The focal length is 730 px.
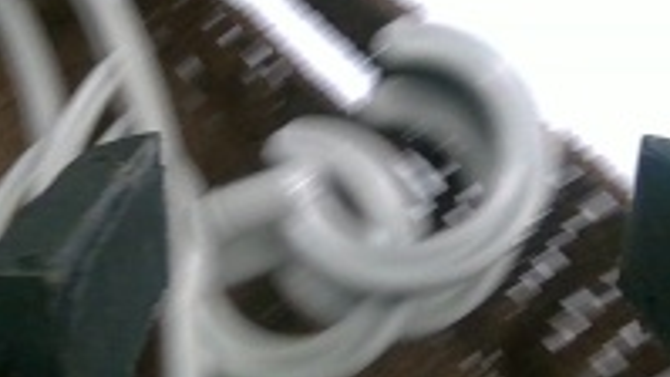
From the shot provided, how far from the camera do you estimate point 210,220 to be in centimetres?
18.4

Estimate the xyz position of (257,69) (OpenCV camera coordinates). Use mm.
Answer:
(-27, -42, 253)

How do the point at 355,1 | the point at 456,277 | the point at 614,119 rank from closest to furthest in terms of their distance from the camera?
the point at 456,277 → the point at 355,1 → the point at 614,119

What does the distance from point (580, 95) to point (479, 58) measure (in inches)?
7.11

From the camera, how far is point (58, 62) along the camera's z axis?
29.4 cm

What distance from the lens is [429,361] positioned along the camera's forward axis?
25.3 centimetres

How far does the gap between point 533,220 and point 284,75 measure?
0.104 metres

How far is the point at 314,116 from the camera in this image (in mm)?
240

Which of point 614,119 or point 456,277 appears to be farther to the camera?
point 614,119

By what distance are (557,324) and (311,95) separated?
0.334 feet

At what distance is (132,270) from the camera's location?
86 mm

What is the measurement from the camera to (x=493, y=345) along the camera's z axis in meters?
0.243

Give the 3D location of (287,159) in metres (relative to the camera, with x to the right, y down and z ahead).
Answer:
(-0.012, -0.007, 0.181)

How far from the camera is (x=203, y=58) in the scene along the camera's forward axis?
0.914ft

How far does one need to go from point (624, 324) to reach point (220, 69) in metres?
0.165

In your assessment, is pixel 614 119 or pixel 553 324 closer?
pixel 553 324

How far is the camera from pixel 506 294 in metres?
0.221

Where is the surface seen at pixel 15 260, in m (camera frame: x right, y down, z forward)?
(-0.030, 0.007, 0.070)

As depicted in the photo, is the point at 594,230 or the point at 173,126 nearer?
the point at 594,230

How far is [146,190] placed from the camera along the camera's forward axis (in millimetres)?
90

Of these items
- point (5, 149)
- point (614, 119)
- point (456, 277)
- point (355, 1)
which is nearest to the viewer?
point (456, 277)

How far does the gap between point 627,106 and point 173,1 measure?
8.44 inches
